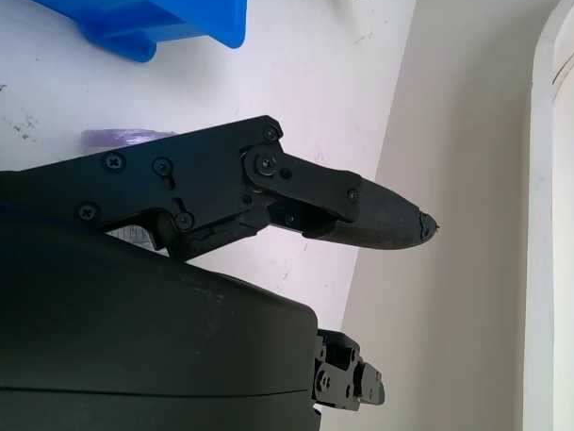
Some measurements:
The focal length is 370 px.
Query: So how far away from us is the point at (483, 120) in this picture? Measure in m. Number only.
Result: 0.606
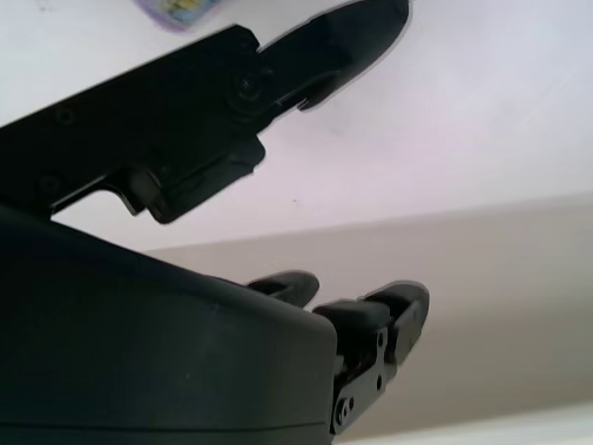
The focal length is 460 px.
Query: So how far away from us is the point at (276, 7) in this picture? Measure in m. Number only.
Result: 0.265
